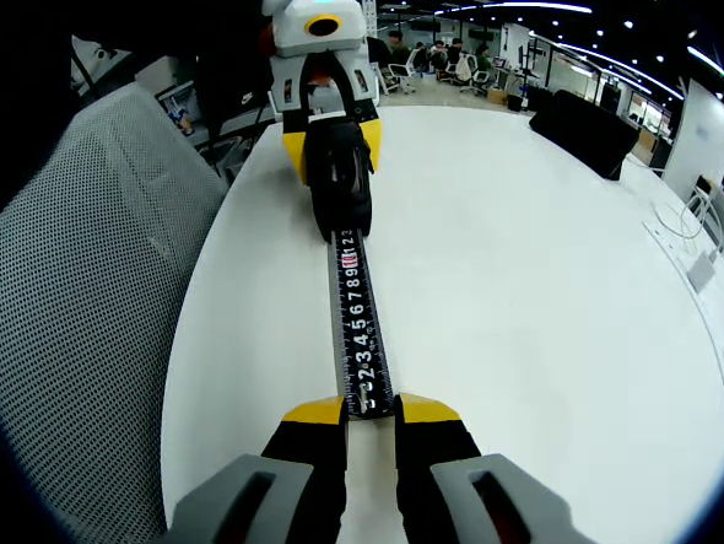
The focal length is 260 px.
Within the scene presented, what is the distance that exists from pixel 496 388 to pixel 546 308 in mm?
74

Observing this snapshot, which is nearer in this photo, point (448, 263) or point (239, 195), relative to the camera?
point (448, 263)

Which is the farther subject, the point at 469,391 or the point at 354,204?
the point at 354,204

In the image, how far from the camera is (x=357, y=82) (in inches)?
7.31

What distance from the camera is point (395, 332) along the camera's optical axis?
15.0 cm

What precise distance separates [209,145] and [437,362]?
1225mm

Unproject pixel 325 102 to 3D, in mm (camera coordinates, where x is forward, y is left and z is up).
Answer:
(837, 139, 646)

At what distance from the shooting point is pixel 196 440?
10.6 centimetres

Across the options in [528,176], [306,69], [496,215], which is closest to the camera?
[306,69]

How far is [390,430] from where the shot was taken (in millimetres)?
113

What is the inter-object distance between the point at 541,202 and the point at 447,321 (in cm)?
19.9

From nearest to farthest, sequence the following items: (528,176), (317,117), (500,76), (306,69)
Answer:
(306,69)
(528,176)
(317,117)
(500,76)

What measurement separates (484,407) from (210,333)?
0.178 m

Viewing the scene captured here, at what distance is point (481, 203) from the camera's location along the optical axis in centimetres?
23.0

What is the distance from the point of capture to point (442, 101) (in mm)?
3048

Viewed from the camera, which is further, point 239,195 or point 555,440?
point 239,195

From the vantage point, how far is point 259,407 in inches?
4.84

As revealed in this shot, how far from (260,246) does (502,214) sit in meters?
0.221

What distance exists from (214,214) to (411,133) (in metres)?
0.305

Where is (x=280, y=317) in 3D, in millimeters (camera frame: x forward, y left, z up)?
(162, 53, -29)

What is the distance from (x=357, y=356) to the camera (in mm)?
132

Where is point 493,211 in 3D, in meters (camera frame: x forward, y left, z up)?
(0.220, -0.125, 0.057)

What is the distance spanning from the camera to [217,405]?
0.122 metres
